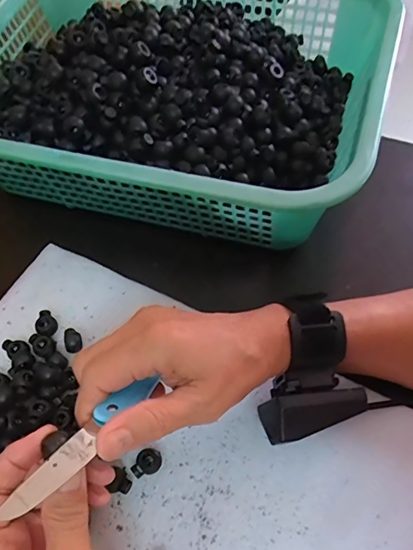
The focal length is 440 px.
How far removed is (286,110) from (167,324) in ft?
0.85

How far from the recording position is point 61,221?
45.3 centimetres

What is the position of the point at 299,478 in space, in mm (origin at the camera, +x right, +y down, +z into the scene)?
(65, 143, 289)

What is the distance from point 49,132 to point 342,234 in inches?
11.02

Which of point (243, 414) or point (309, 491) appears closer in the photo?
point (309, 491)

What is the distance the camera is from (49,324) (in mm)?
361

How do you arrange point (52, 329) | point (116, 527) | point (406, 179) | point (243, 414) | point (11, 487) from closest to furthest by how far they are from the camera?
point (11, 487) < point (116, 527) < point (243, 414) < point (52, 329) < point (406, 179)

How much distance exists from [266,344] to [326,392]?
0.196ft

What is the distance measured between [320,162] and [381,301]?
6.21 inches

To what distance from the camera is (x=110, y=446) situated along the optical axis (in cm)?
20.9

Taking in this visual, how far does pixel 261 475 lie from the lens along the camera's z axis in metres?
0.29

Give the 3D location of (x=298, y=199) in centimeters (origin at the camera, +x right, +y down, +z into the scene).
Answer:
(6.3, -4.9, 30.7)

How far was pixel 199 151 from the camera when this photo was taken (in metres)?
0.37

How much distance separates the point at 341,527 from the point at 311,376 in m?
0.10

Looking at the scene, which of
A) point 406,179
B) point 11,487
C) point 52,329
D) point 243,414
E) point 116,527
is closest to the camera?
point 11,487

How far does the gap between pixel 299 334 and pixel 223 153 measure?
184 mm

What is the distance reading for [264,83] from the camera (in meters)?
0.43

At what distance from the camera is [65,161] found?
34.6 centimetres

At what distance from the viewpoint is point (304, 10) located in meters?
0.49

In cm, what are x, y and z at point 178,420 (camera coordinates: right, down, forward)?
(-1.5, 7.9, 22.6)

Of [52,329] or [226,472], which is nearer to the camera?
[226,472]

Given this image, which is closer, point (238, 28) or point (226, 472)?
point (226, 472)

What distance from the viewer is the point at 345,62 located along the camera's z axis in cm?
49.4
